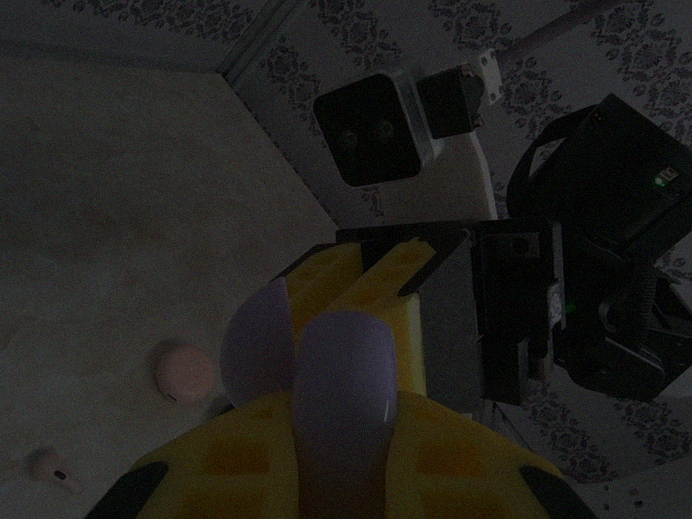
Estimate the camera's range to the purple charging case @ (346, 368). 76 millimeters
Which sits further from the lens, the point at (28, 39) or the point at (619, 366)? The point at (28, 39)
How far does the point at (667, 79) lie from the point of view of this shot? 542 millimeters
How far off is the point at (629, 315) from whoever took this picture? 215 millimeters
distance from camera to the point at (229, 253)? 488 millimeters
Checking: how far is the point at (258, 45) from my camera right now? 720 millimeters
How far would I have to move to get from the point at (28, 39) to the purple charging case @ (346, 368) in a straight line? 570 millimeters
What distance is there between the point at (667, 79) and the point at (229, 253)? 596 millimeters
